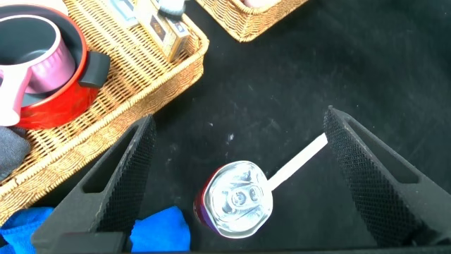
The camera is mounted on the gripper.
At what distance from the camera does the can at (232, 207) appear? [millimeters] about 163mm
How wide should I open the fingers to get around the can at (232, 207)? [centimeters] about 5.1cm
